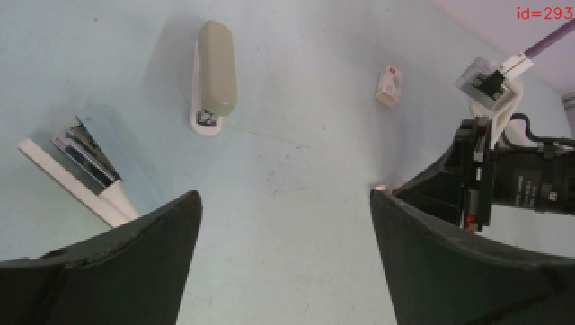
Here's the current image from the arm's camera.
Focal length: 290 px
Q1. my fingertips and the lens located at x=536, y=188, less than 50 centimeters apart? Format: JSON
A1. {"estimate": true}

